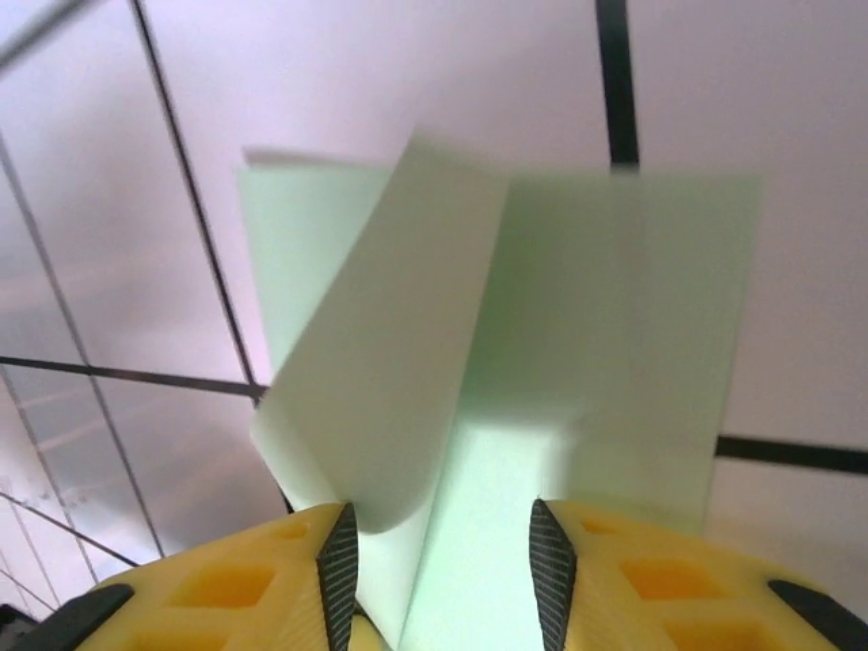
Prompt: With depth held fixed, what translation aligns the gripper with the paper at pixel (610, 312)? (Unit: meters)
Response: right by 0.025; up by 0.039

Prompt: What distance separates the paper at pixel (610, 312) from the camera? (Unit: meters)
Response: 0.081

